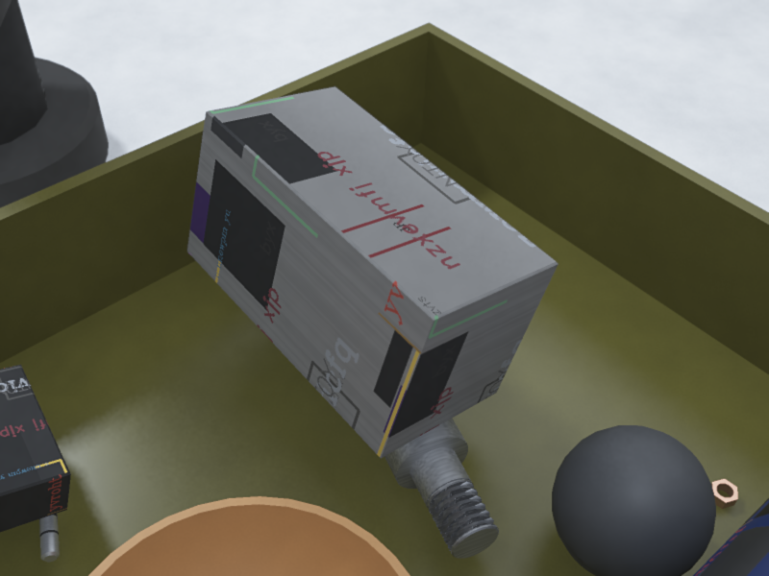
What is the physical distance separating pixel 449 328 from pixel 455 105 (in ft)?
0.727

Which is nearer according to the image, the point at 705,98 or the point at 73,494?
the point at 73,494

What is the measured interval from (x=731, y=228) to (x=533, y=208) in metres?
0.116

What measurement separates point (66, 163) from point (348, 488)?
0.233 metres

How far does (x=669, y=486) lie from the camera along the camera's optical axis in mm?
289

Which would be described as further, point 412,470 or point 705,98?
point 705,98

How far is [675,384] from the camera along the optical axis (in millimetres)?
390

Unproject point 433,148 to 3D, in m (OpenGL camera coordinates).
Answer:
(0.028, 0.081, -0.506)

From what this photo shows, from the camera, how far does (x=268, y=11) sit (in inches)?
24.60

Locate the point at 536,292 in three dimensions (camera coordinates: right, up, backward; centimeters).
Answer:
(5.5, -0.2, -31.5)

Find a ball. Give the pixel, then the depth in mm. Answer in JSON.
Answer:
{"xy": [633, 504], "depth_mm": 288}

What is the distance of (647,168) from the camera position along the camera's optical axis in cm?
39.3

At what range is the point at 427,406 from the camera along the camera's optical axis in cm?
31.3

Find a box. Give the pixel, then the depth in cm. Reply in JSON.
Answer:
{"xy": [361, 261], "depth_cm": 28.9}

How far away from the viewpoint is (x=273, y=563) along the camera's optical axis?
0.305 metres

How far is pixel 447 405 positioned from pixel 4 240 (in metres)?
0.191

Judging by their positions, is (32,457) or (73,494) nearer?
(32,457)

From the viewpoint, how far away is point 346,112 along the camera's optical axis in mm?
356

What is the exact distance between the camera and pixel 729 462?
36.2 centimetres
